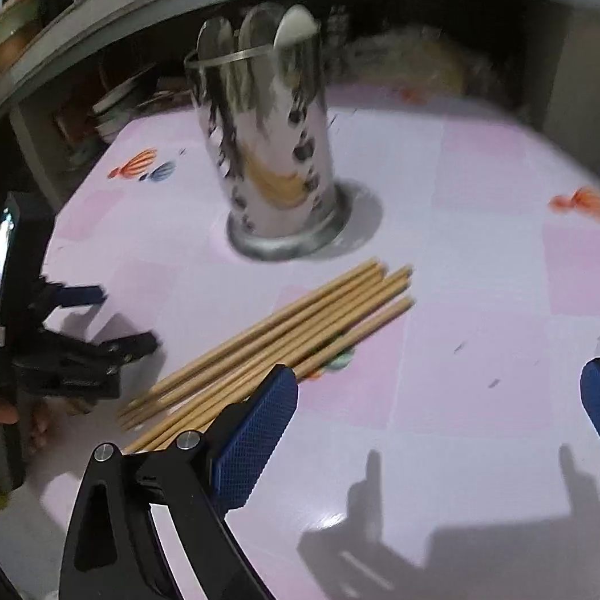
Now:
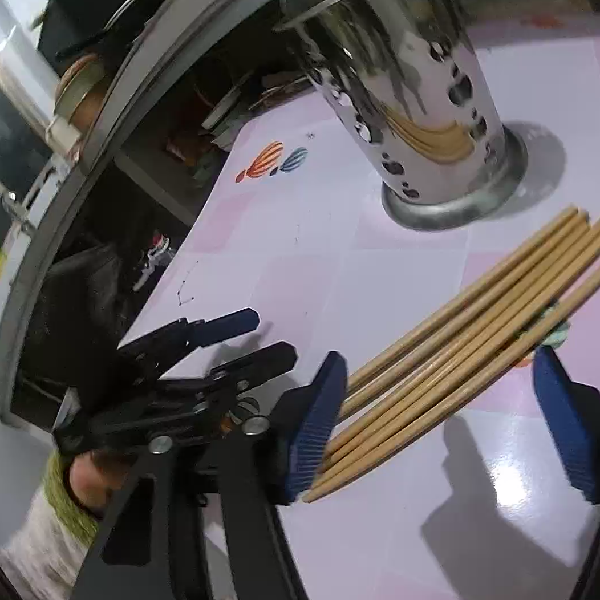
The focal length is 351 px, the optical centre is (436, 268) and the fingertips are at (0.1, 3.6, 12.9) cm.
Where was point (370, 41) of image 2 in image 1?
[248, 97]
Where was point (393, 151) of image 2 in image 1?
[242, 187]
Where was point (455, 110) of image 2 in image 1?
[297, 165]
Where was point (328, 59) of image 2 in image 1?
[213, 101]
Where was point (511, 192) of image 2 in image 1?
[330, 240]
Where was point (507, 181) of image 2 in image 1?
[329, 229]
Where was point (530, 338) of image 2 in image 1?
[321, 357]
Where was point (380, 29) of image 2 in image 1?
[258, 89]
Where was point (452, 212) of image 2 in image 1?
[278, 248]
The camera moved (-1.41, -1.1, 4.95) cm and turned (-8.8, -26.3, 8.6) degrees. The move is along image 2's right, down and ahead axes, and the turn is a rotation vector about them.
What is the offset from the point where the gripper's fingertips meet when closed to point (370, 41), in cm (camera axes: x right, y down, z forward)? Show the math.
In image 1: (248, 97)
Lens distortion: too large to triangulate
Estimated depth ~ 13.8 cm
Right of the camera ~ -3.1 cm
Down from the camera ~ -10.7 cm
Offset = (right, down, depth) - fingertips = (-3.1, -10.7, 13.8) - (0.1, 3.6, 12.9) = (-3.2, -14.3, 0.9) cm
Is that point where the fingertips would close? no
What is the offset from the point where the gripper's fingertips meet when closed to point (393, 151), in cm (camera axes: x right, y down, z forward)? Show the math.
In image 1: (242, 187)
Lens distortion: too large to triangulate
Estimated depth ~ 19.7 cm
Right of the camera ~ -2.5 cm
Down from the camera ~ -6.9 cm
Offset = (right, down, depth) - fingertips = (-2.5, -6.9, 19.7) - (0.1, 3.6, 12.9) = (-2.6, -10.5, 6.8) cm
Is that point where the fingertips would close? no
